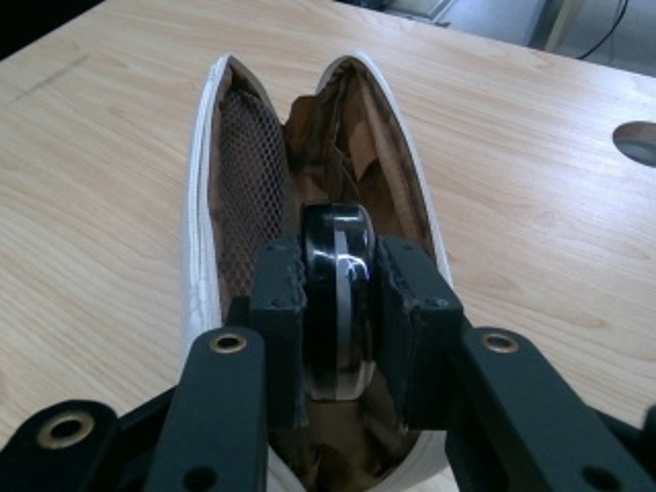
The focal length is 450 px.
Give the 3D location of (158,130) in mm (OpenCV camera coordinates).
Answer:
(-137, -94, 351)

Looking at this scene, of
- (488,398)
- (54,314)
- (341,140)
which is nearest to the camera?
(488,398)

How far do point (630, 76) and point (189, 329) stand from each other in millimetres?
414

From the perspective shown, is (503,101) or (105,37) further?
(105,37)

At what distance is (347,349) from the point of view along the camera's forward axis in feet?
0.300

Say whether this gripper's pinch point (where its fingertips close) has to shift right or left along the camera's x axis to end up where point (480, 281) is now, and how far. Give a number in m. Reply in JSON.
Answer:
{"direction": "right", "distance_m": 0.085}

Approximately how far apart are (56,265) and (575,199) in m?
0.337

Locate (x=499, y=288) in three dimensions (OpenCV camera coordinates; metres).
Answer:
(0.097, 0.024, 0.259)

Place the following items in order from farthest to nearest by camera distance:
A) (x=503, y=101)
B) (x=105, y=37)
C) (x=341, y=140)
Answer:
1. (x=105, y=37)
2. (x=503, y=101)
3. (x=341, y=140)

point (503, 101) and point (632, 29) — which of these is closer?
point (503, 101)

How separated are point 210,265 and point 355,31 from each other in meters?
0.372

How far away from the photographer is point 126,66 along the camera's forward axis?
40.8cm

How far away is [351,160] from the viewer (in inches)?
8.88

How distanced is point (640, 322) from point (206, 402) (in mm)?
262

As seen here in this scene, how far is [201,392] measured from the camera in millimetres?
59

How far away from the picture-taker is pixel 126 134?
34.9 cm

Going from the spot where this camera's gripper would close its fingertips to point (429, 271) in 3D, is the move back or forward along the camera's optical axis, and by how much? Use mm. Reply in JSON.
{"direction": "back", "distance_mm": 24}

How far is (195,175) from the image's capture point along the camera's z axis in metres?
0.162

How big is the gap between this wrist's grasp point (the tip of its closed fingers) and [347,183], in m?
0.125

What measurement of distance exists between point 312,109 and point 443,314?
22.1 cm

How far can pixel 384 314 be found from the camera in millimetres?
91

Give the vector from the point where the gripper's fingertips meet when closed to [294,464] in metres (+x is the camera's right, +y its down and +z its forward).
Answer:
(-0.012, 0.061, 0.024)

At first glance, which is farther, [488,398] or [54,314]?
[54,314]

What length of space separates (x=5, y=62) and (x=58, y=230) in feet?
0.839

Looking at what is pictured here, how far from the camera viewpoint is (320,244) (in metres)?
0.096

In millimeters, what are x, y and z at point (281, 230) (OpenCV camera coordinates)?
(-23, -8, 218)

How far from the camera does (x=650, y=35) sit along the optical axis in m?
1.555
